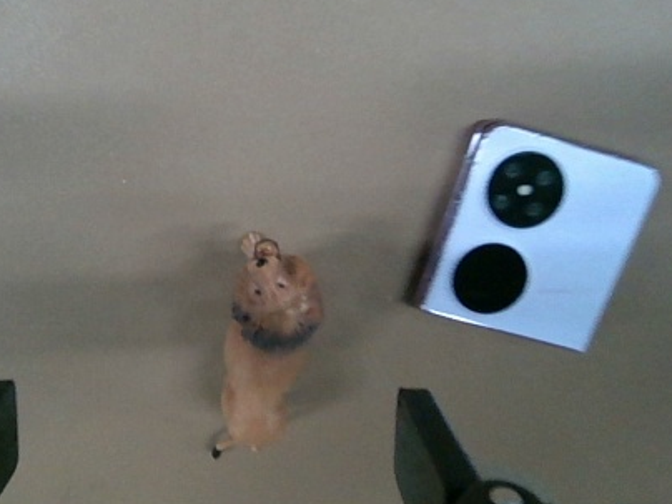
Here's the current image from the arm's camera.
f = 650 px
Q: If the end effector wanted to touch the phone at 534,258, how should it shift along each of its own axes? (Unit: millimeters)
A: The gripper should go 128 mm right, 22 mm up and 102 mm forward.
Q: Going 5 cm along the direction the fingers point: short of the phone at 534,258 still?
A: Yes
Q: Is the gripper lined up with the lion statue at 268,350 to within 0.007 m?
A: No
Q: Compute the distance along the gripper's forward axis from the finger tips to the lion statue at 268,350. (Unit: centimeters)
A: 6.0 cm.
